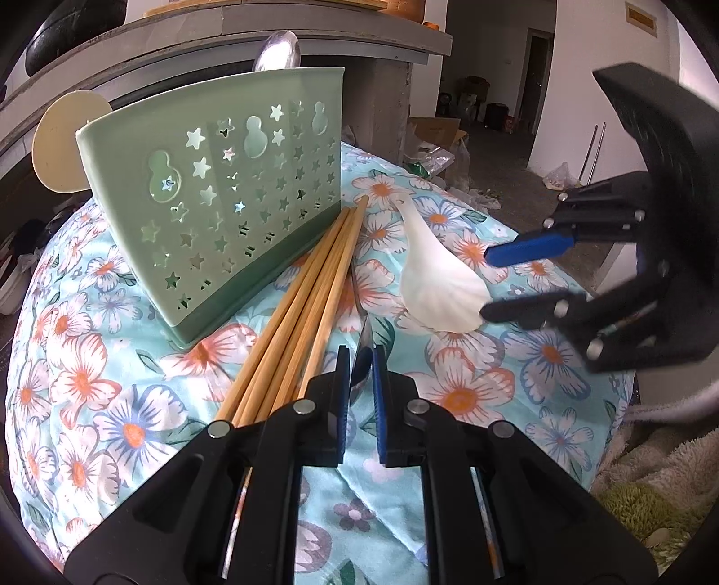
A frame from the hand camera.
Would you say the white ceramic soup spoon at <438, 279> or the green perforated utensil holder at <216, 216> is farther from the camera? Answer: The white ceramic soup spoon is the farther one.
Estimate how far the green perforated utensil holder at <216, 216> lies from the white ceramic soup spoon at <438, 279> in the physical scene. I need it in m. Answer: Somewhere around 0.156 metres.
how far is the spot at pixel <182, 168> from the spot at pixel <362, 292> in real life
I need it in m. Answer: That's roughly 0.136 metres.
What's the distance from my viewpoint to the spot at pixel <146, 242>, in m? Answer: Somewhere near 0.101 metres.
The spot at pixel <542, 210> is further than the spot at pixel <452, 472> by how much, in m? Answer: The gap is 1.449 metres.
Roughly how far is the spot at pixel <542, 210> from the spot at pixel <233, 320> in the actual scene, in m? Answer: Roughly 1.927 metres.
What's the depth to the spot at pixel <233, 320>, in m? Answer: Maybe 0.162 metres.
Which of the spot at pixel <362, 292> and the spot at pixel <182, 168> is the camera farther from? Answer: That would be the spot at pixel <362, 292>.
